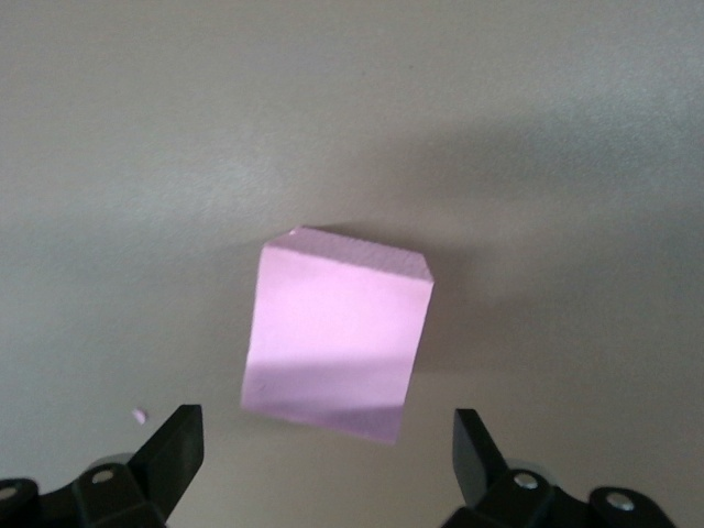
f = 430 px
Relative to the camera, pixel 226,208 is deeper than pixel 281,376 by 4.8 cm.
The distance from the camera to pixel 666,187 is 18.4 cm.
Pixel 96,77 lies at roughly 19.2 cm from the camera.
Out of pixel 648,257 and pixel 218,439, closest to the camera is pixel 648,257.
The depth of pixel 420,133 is 18.7 cm.
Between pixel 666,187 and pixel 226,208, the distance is 19.7 cm.
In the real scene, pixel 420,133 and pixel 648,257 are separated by 11.7 cm, point to point.
